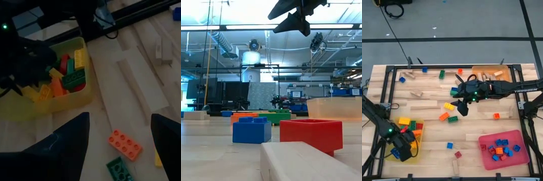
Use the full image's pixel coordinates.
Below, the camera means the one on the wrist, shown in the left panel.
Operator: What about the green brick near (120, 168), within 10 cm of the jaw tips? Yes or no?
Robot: No.
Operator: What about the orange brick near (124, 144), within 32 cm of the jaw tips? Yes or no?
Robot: Yes.
